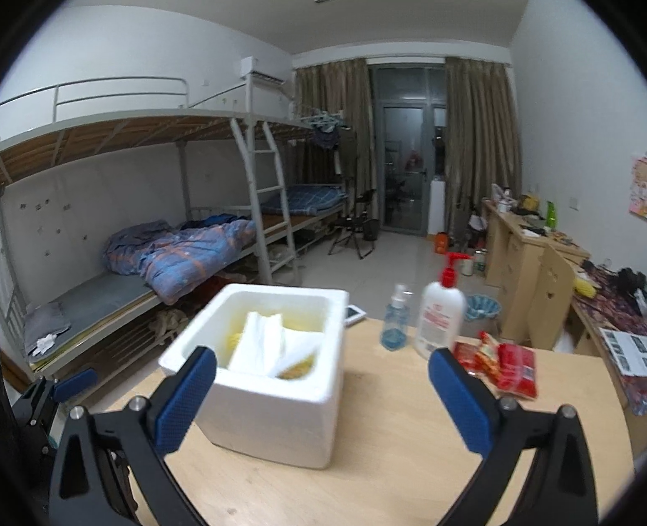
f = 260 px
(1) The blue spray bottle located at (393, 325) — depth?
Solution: around 0.4 meters
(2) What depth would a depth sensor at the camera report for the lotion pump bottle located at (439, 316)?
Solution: around 0.4 meters
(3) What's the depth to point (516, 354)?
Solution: around 0.3 meters
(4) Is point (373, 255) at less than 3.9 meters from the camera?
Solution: yes
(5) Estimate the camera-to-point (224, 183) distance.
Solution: around 2.7 meters
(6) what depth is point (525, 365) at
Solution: around 0.3 meters
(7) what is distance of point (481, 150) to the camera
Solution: around 2.7 meters
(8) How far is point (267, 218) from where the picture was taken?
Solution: around 2.7 meters
